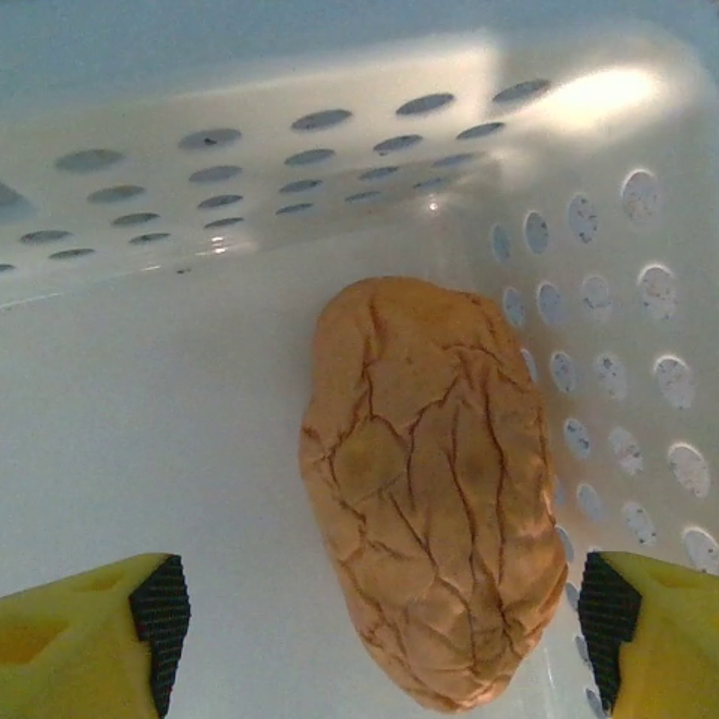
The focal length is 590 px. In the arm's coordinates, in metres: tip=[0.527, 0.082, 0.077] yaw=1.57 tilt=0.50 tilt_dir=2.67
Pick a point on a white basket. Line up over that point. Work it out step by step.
White basket: pixel (101, 366)
Spot straight below the gripper: (358, 544)
Error right in the picture ≈ -0.052 m
Error up in the picture ≈ 0.034 m
Picture right, in the arm's axes = (cos(yaw), sin(yaw)) = (cos(1.57), sin(1.57)) = (0.001, 1.000)
Picture up, in the arm's axes = (-sin(yaw), cos(yaw)) = (-1.000, 0.001)
Move = error right · picture right + error up · picture up = -0.052 · (0.001, 1.000) + 0.034 · (-1.000, 0.001) = (-0.034, -0.052) m
Target = tip + move = (0.527, 0.082) + (-0.034, -0.052) = (0.493, 0.030) m
Distance to move = √((-0.034)² + (-0.052)²) = 0.062 m
Lined up already (within 0.02 m)? 0.062 ≥ 0.02, so no
